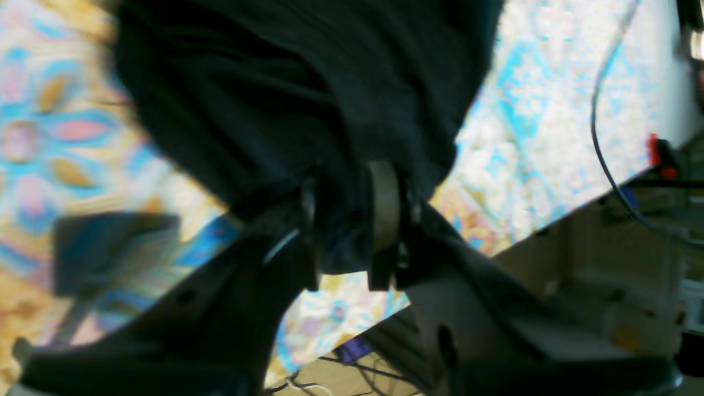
**Is the spot at pixel (335, 105) more in the foreground than the spot at pixel (102, 60)?**
no

**The spot at pixel (408, 352) is less than 20 inches from camera, true?**
yes

**Say the depth of the spot at pixel (165, 286). (in inches)**
5.6

**how far is the spot at pixel (102, 60) from the spot at pixel (408, 352) in real life
(in inches)**
13.5

